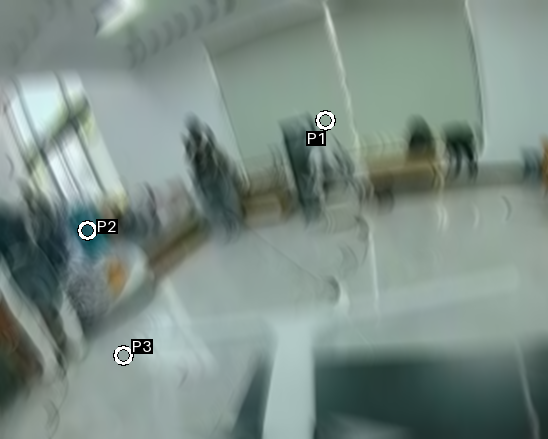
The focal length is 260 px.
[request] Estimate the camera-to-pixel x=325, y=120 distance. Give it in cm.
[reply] 391
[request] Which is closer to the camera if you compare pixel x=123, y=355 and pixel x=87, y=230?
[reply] pixel x=123, y=355
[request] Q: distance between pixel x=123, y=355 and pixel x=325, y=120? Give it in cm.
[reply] 381
